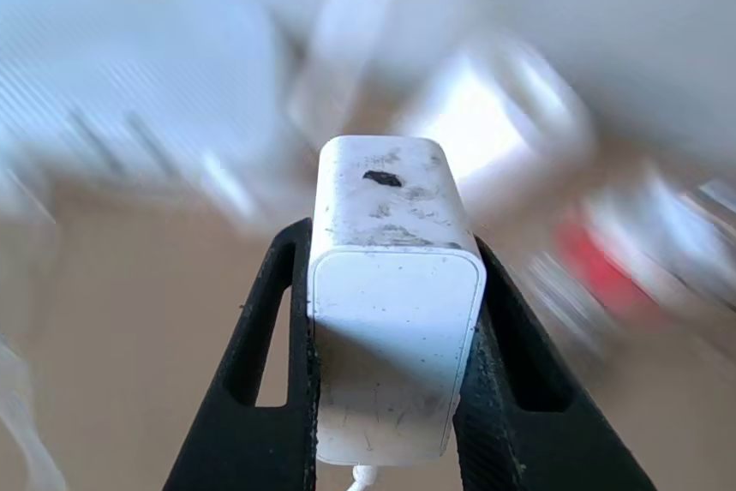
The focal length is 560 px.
- grip width for the white adapter (cm): 3.0
- est. length of the white adapter (cm): 7.1
- the white adapter distance from lens (cm): 9.3
